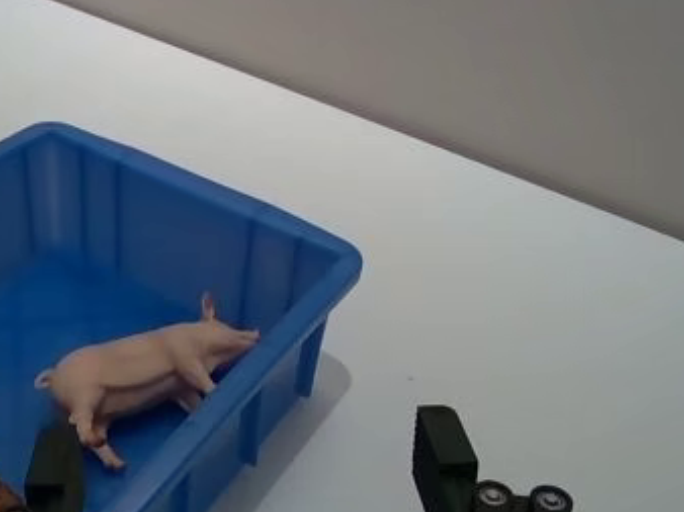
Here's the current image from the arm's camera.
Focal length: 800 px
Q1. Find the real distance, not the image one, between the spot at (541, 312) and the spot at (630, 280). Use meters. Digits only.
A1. 0.07

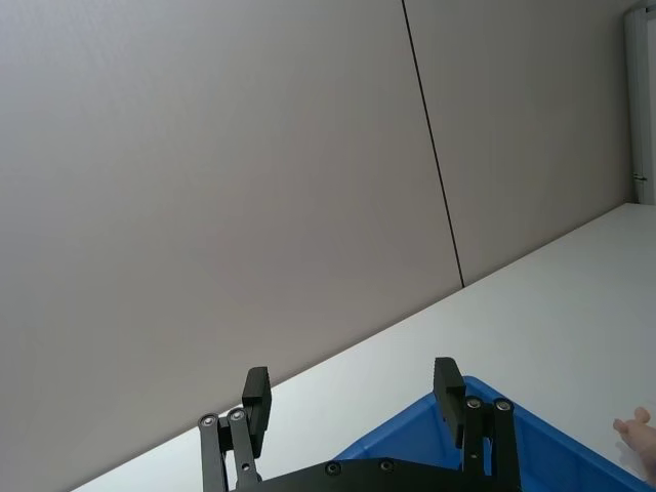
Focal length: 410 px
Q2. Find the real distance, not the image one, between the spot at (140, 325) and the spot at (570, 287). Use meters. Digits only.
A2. 0.60

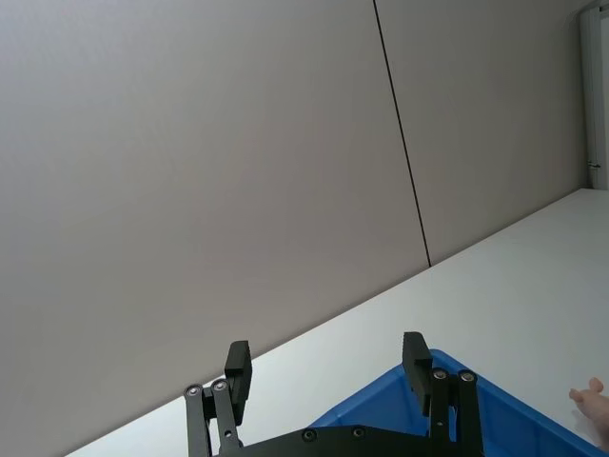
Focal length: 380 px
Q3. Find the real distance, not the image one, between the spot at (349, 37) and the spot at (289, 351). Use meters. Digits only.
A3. 0.48

